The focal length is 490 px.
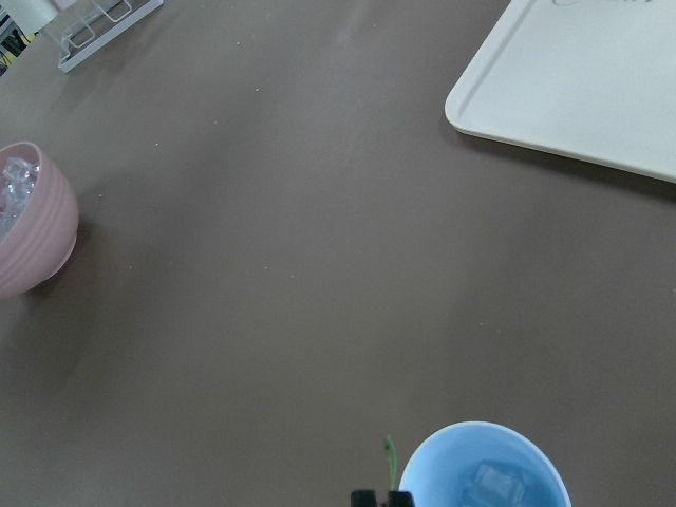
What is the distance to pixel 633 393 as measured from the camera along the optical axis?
0.282 meters

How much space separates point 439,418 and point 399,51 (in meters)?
0.371

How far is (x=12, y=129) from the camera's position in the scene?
874 mm

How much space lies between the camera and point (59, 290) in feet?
1.895

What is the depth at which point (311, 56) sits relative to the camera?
57.5 centimetres

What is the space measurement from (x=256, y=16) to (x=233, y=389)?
1.700 ft

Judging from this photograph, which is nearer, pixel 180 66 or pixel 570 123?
pixel 570 123

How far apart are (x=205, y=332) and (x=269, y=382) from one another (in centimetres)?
9.2

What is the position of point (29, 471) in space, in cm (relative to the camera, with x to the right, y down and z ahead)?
(-29.6, 21.0, 46.3)

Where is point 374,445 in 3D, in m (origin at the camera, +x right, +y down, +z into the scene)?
(0.024, 0.132, 0.333)

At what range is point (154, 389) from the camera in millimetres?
442

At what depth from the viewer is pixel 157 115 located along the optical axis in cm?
66.8

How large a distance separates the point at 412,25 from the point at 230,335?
37.0 centimetres

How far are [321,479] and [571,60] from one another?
0.384m

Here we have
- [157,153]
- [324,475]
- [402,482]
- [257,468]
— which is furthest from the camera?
[157,153]

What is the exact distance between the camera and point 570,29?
423 mm

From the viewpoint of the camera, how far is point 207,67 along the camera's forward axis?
0.670 meters

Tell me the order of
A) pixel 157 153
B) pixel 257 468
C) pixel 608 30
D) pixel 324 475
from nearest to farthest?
1. pixel 324 475
2. pixel 257 468
3. pixel 608 30
4. pixel 157 153

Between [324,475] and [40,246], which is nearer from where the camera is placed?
[324,475]

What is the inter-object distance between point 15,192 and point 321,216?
390 mm

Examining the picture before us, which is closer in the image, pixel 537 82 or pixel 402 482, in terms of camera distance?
pixel 402 482

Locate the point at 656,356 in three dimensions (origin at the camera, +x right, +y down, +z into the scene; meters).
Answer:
(0.186, 0.061, 0.286)

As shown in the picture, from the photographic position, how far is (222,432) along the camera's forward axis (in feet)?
1.281
